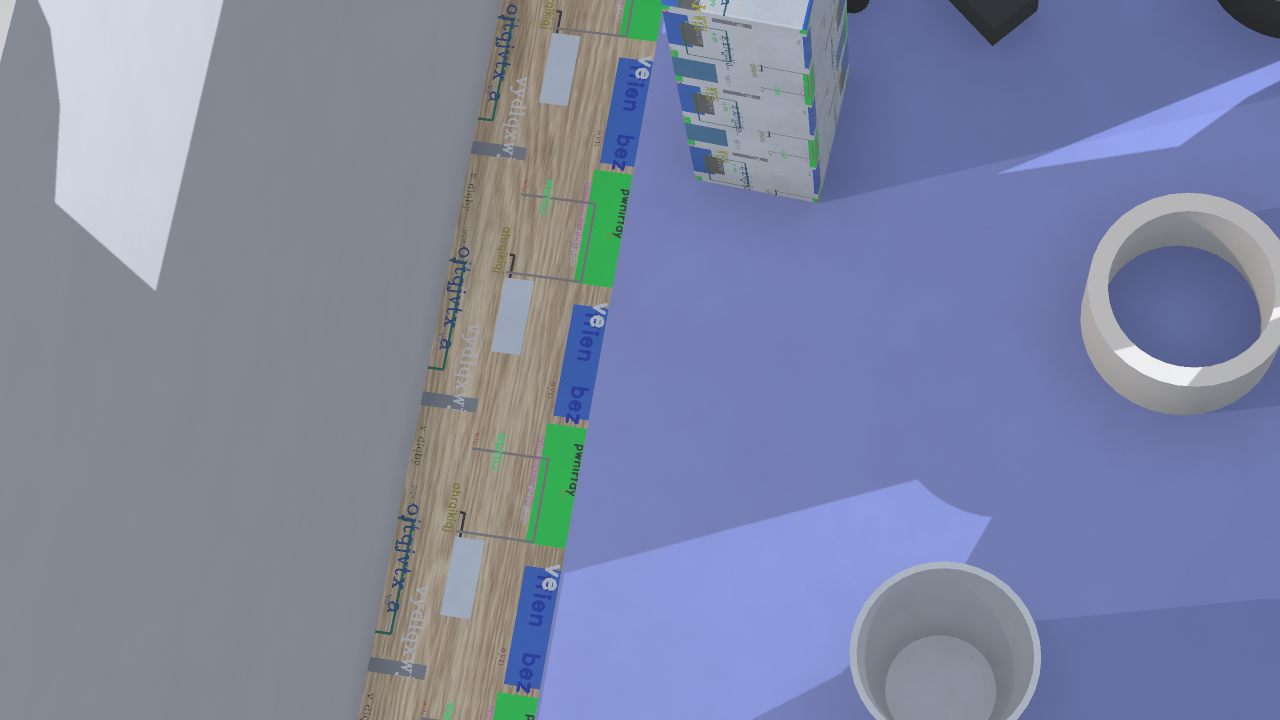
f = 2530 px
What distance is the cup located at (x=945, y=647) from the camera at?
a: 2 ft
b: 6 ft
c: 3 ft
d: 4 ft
d: 4 ft
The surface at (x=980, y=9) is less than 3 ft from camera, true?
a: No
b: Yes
a: No
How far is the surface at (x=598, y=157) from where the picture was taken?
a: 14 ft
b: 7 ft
b: 7 ft
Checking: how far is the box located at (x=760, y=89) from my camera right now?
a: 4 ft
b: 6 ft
a: 4 ft
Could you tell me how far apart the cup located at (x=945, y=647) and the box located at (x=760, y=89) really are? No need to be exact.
1 ft
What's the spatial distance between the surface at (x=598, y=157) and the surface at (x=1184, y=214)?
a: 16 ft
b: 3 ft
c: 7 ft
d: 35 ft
b: 3 ft
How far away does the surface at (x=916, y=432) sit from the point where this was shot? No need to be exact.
4 ft
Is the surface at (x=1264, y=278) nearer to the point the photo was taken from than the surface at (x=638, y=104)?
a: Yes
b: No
a: Yes
